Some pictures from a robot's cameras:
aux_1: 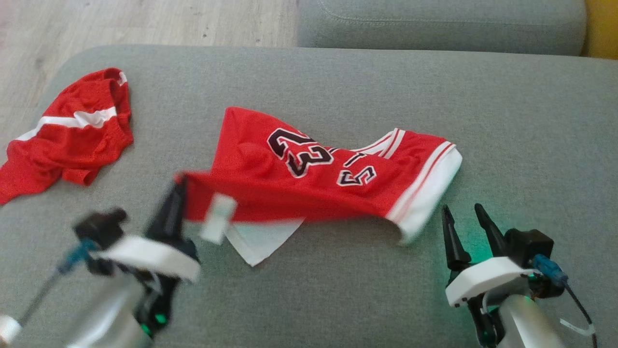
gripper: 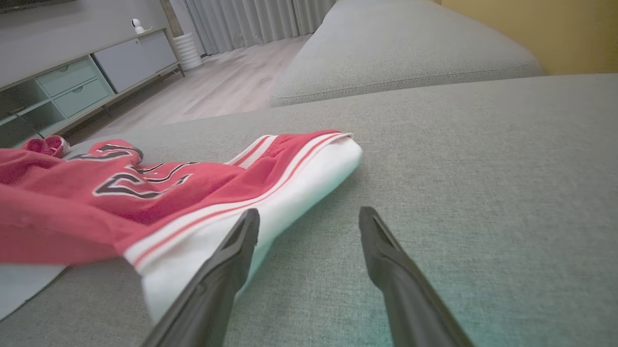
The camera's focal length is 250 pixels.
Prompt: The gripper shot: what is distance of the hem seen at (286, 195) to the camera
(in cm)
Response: The depth is 15.1 centimetres.

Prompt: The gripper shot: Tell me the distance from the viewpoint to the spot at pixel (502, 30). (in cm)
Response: That's 62.4 centimetres.

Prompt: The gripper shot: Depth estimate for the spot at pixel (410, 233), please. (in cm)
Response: 14.4 centimetres.

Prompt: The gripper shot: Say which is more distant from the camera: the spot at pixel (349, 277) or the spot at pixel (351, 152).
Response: That would be the spot at pixel (351, 152).

